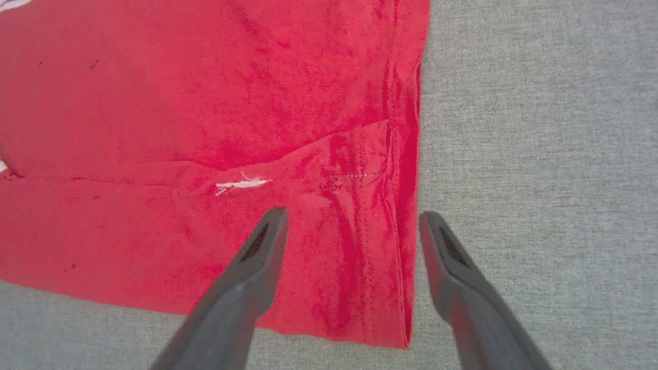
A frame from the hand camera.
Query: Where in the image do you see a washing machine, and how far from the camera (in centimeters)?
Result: No washing machine in this image.
Query: Find the shirt. Give the pixel, then the depth in centimeters.
Result: (178,80), 20.3cm
Query: How far is the hem at (409,149) from me, looking through this camera? Measure in centimeters. Leave out the unit.
Result: 15.2
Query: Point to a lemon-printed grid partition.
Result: Not in the image.
